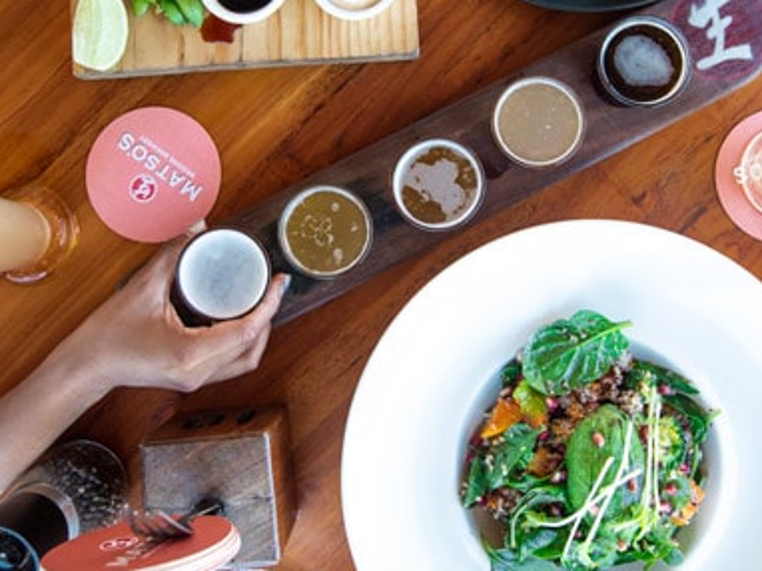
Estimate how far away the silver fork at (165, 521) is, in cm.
49.3
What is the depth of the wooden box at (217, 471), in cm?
53.5
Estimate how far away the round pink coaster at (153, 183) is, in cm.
61.5
